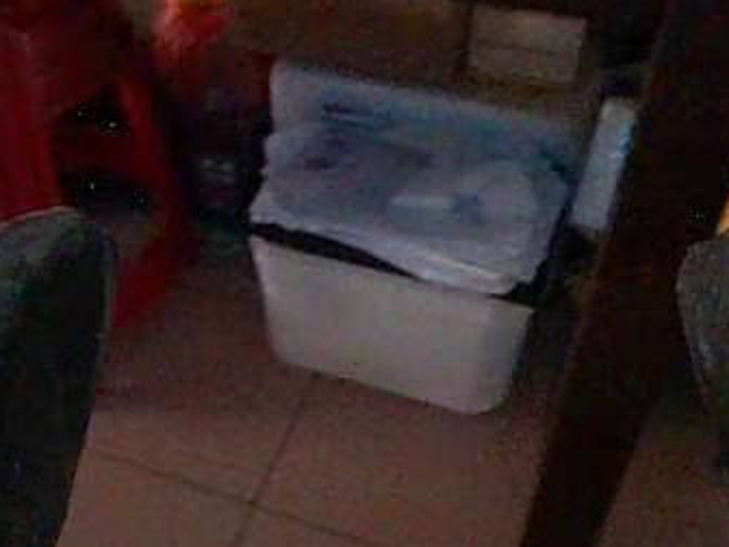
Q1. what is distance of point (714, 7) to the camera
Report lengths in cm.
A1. That's 44.9 cm.

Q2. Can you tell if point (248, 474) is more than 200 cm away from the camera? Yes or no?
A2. no

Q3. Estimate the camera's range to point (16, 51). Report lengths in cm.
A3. It's 80.4 cm away.

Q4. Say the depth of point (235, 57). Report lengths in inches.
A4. Around 43.9 in.

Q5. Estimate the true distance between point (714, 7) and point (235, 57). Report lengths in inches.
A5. My estimate is 30.1 in.

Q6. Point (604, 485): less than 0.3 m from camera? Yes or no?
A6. no

